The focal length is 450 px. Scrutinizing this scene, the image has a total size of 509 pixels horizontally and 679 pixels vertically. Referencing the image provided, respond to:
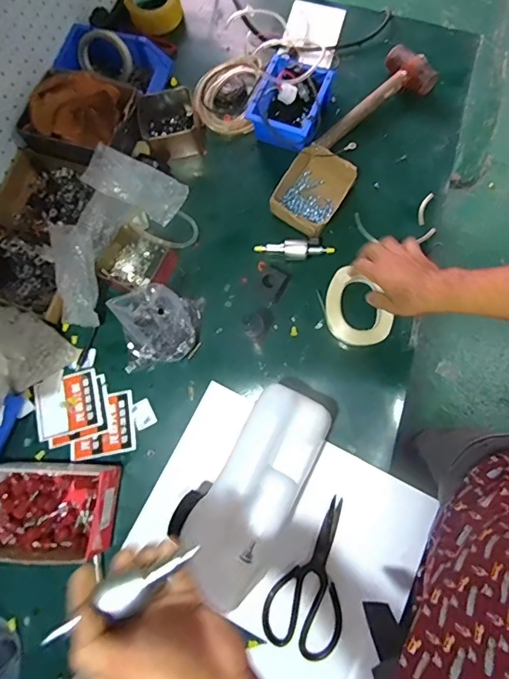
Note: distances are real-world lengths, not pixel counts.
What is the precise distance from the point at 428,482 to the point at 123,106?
33.38 inches

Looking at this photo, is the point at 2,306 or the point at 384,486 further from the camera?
the point at 2,306

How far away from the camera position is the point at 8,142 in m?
0.774

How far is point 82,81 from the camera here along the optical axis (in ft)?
2.465

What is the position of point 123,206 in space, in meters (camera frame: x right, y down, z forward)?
(-0.225, -0.234, 0.782)

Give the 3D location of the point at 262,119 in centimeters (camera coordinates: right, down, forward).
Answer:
(1.4, -37.2, 72.4)

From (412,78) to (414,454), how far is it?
72.1 cm

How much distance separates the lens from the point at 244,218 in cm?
76.8

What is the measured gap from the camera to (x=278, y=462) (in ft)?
2.072

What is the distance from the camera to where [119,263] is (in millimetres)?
783

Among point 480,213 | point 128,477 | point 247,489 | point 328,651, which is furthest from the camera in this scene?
point 480,213

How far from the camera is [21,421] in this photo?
76.8 centimetres

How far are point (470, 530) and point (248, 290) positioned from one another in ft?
1.523

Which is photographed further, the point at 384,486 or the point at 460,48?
the point at 460,48

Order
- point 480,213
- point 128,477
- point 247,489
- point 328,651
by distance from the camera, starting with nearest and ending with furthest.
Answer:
1. point 247,489
2. point 328,651
3. point 128,477
4. point 480,213

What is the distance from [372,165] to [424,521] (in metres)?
0.581

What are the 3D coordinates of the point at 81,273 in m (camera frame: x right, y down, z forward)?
(-0.263, -0.105, 0.713)

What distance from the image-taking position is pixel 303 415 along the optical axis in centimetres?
64.2

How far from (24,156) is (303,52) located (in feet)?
1.813

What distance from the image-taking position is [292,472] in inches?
24.88

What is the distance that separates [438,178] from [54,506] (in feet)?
2.650

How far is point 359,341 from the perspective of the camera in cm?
71.5

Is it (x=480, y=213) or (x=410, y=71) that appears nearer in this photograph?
(x=410, y=71)
